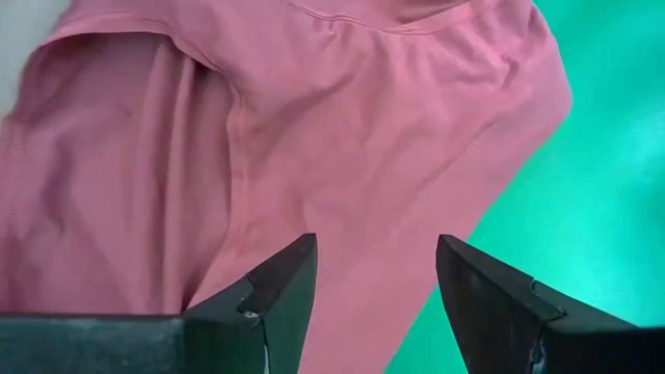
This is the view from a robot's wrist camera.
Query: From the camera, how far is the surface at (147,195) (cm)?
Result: Looks like 15.3 centimetres.
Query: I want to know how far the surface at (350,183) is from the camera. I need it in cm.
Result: Roughly 17.5 centimetres.
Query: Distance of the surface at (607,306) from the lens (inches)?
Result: About 8.1 inches from the camera.
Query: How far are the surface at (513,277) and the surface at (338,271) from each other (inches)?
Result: 4.3 inches
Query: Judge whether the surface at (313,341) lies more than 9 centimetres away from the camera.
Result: Yes.
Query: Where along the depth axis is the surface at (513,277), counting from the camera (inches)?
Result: Maybe 2.9 inches.
